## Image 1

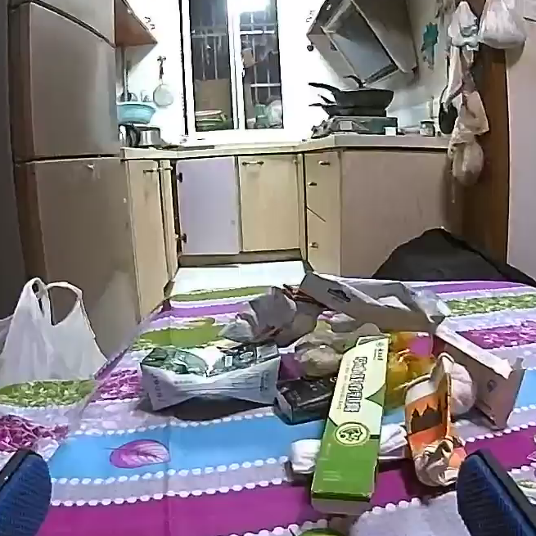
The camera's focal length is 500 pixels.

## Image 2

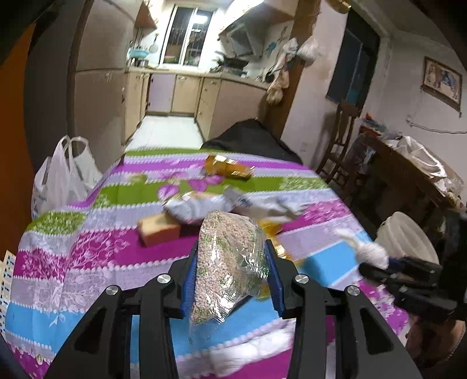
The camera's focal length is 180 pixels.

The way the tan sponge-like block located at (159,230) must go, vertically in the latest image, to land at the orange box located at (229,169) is up.
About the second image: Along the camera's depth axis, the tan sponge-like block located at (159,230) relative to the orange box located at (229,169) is closer.
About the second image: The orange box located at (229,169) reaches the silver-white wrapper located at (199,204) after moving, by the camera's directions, 0.035 m to the left, 0.071 m down and 0.159 m back.
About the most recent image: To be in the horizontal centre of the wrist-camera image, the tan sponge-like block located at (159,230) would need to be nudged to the right.
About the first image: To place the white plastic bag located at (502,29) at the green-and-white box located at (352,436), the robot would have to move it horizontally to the left in the image.
